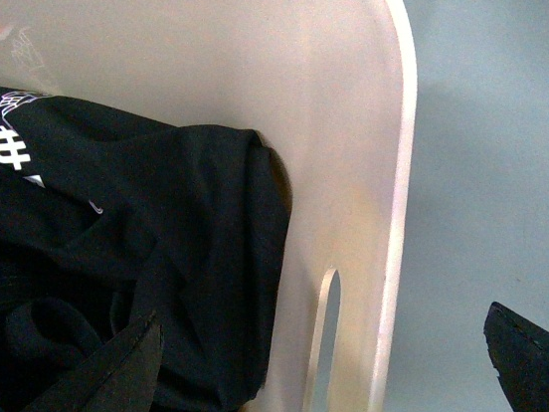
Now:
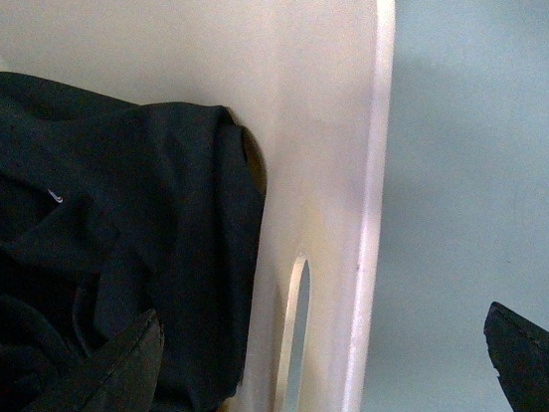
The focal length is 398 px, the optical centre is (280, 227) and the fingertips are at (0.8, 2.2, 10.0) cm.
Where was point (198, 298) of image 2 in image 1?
[227, 305]
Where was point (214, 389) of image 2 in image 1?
[239, 390]
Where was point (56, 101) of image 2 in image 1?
[104, 122]
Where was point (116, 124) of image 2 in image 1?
[157, 144]
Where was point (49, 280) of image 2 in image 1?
[89, 284]
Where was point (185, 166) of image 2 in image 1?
[218, 183]
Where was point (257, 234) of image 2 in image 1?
[281, 247]
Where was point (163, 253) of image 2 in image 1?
[196, 263]
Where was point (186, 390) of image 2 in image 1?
[215, 389]
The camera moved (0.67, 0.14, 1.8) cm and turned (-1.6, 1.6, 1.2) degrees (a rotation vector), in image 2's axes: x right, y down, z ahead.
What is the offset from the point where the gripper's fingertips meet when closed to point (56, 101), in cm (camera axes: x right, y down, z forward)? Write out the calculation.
In image 1: (104, 122)
Lens distortion: small
With the camera's turn undone = (104, 122) rotated by (1.6, -1.6, -1.2) degrees = (87, 112)
Shift in x = 87 − 56 = 31 px
Pixels from centre = 87 − 280 = -193 px
Depth = (focal length × move right − pixels from centre × move ahead) / shift = (398 × 0.67 − (-193) × 1.8) / 31 = (266.66 − (-347.4)) / 31 = 614.06 / 31 = 19.8 cm
Right of the camera ≈ -11.3 cm
Down from the camera ≈ -6.4 cm
From the fingertips = (right, down, depth) − fingertips = (-11.3, -6.4, 19.8) − (0.8, 2.2, 10.0) = (-12.1, -8.6, 9.8) cm
Between the fingers? no
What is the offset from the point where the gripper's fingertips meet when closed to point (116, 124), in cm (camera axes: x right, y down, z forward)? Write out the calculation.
In image 1: (157, 144)
Lens distortion: small
With the camera's turn undone = (157, 144) rotated by (1.6, -1.6, -1.2) degrees = (142, 134)
Shift in x = 142 − 116 = 26 px
Pixels from centre = 142 − 280 = -138 px
Depth = (focal length × move right − pixels from centre × move ahead) / shift = (398 × 0.67 − (-138) × 1.8) / 26 = (266.66 − (-248.4)) / 26 = 515.06 / 26 = 19.8 cm
Right of the camera = (x − centre x) × depth / focal length = (116 − 280) × 19.8 / 398 = -8.2 cm
Down from the camera = (y − centre y) × depth / focal length = (124 − 227) × 19.8 / 398 = -5.1 cm
From the fingertips = (right, down, depth) − fingertips = (-8.2, -5.1, 19.8) − (0.8, 2.2, 10.0) = (-9.0, -7.3, 9.8) cm
Between the fingers? no
